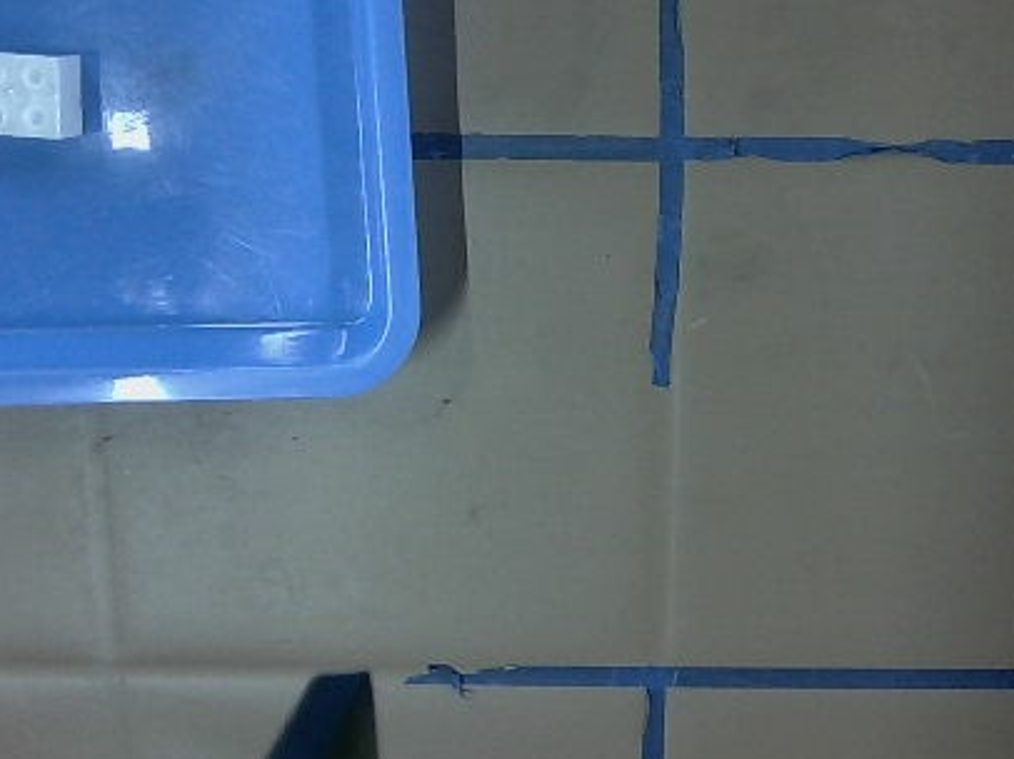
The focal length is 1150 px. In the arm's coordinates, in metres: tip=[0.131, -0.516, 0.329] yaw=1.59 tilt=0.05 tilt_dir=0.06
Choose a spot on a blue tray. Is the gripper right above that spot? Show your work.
Blue tray: at (390, 53)
Spot straight below the gripper: (666, 300)
Gap right in the image ≈ -0.103 m
Gap up in the image ≈ 0.102 m
Image right, in the arm's axes = (cos(yaw), sin(yaw)) = (cos(1.59), sin(1.59)) = (-0.019, 1.000)
Image up, in the arm's axes = (-sin(yaw), cos(yaw)) = (-1.000, -0.019)
Move = gap right × image right + gap up × image up = -0.103 × (-0.019, 1.000) + 0.102 × (-1.000, -0.019) = (-0.100, -0.105) m
New position = tip + move = (0.131, -0.516) + (-0.100, -0.105) = (0.031, -0.621) m
Distance to move = √((-0.100)² + (-0.105)²) = 0.145 m
Lined up (within 0.02 m)? 0.145 ≥ 0.02, so no
